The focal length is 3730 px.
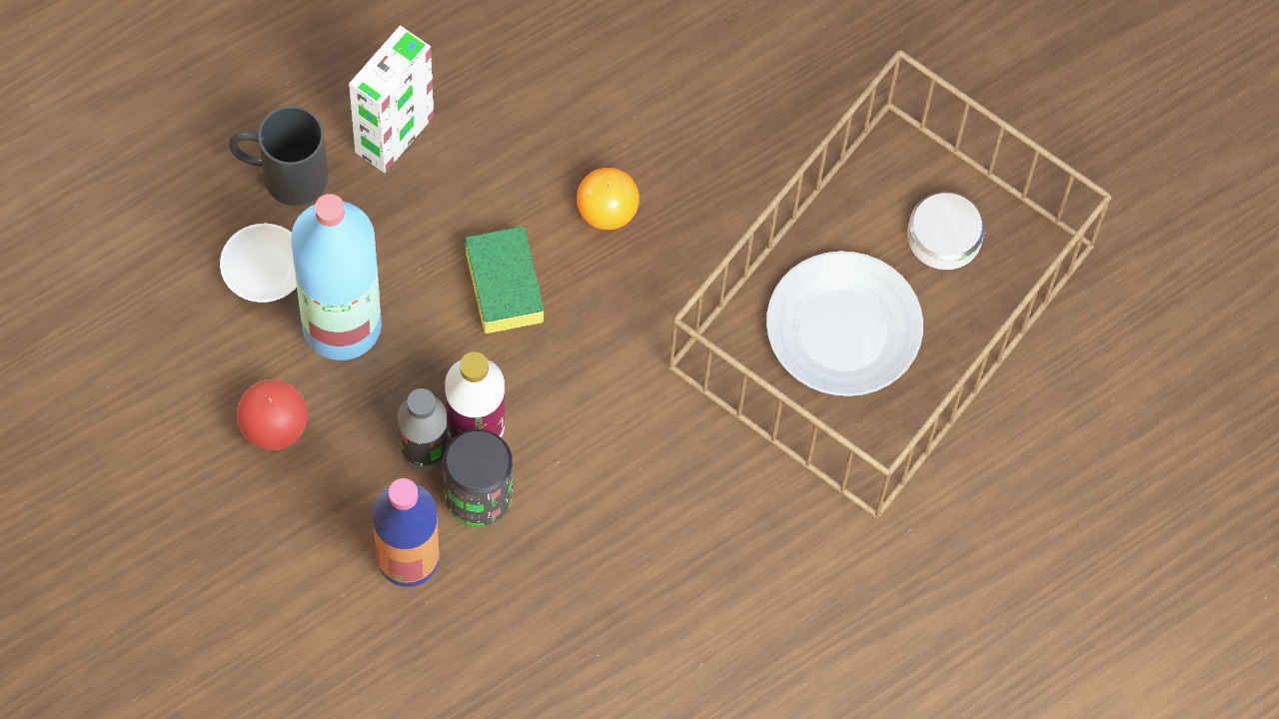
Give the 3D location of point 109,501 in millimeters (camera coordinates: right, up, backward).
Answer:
(-576, -155, -4059)

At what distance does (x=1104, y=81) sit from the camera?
14.084 feet

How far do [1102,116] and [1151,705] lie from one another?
2.307ft

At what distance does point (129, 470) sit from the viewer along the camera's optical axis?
407.3cm

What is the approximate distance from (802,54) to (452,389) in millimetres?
630

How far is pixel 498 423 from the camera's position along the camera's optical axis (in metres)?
4.049

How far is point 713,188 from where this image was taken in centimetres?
422.5

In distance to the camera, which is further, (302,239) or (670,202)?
(670,202)

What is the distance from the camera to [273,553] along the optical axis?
4042 mm

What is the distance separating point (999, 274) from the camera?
419.6cm

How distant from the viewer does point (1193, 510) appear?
4.096m

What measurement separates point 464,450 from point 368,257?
0.233m

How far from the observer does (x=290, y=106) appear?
412.7 cm

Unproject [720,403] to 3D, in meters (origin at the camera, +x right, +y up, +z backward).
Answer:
(0.090, -0.049, -4.117)

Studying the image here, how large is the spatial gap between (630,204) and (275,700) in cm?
68.0
